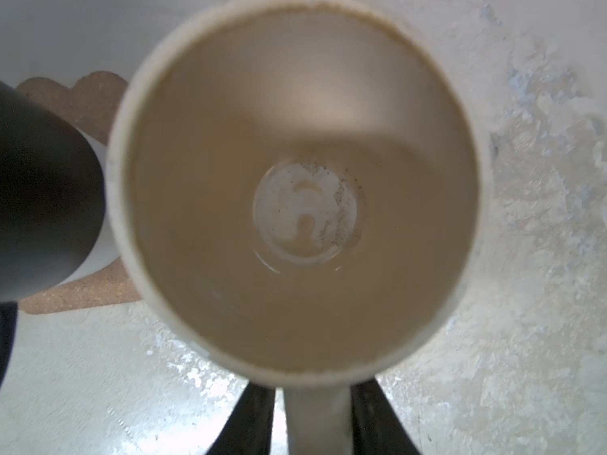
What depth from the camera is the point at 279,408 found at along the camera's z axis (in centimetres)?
15.5

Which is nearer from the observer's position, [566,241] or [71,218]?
[71,218]

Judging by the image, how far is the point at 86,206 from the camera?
107 millimetres

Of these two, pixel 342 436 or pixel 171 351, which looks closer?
pixel 342 436

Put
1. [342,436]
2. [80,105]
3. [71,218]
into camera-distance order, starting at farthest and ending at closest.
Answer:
[80,105], [71,218], [342,436]

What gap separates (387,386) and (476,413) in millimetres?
54

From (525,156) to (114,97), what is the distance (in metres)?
0.242

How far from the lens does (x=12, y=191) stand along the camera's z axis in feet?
0.250

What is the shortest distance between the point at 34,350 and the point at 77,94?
5.28 inches

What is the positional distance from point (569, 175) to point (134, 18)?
10.85 inches

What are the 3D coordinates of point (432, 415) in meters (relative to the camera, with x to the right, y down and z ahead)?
(0.074, 0.100, 0.156)

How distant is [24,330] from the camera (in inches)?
6.16

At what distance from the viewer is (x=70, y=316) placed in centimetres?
15.7

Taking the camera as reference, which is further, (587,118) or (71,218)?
(587,118)

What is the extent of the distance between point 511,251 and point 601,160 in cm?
7.9

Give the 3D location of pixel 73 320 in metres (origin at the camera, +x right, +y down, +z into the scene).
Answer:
(-0.127, 0.048, 0.157)

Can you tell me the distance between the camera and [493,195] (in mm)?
158

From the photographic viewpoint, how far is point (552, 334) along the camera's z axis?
0.157 m

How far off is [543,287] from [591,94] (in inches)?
4.61

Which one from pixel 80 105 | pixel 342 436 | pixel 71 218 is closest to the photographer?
pixel 342 436

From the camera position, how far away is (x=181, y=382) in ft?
0.511

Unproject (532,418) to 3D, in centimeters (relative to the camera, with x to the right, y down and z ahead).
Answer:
(13.4, 10.4, 15.6)

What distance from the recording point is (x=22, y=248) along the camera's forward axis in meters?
0.083
